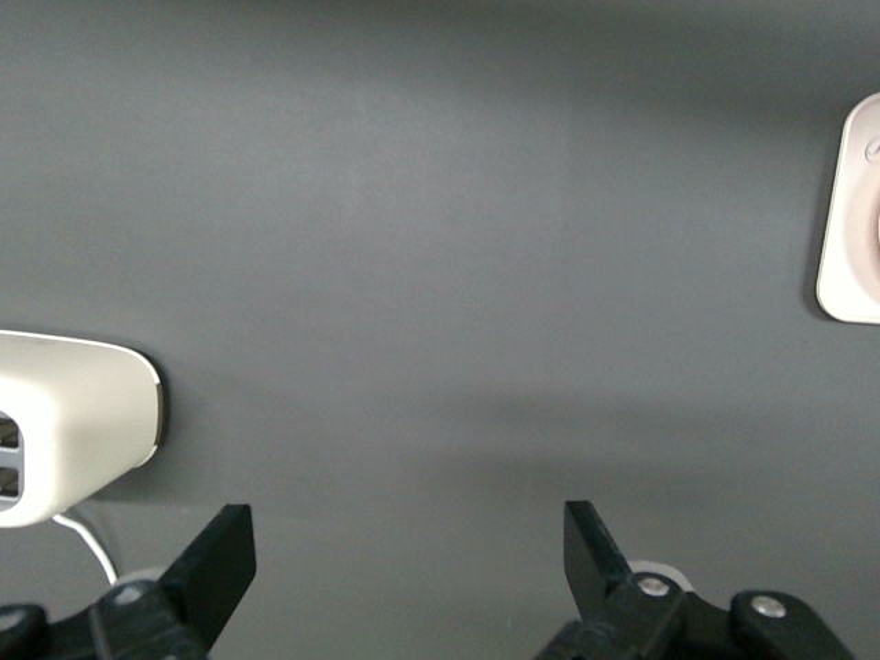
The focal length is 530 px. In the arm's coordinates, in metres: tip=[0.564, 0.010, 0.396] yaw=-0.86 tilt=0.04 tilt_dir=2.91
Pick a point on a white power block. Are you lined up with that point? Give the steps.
White power block: pixel (80, 402)
Spot straight below the gripper: (448, 351)
Offset right in the image: about -0.309 m
Offset up in the image: about -0.022 m
Image right, in the arm's axes = (cos(yaw), sin(yaw)) = (cos(-0.86), sin(-0.86)) = (0.652, -0.758)
Image up, in the arm's axes = (-sin(yaw), cos(yaw)) = (0.758, 0.652)
Move = offset right * image right + offset up * image up = -0.309 * (0.652, -0.758) + (-0.022) * (0.758, 0.652) = (-0.218, 0.220) m
New position = tip + move = (0.564, 0.010) + (-0.218, 0.220) = (0.346, 0.230) m
Distance to move = sqrt((-0.218)^2 + 0.220^2) = 0.310 m
Lined up (within 0.02 m)? 0.310 >= 0.02, so no
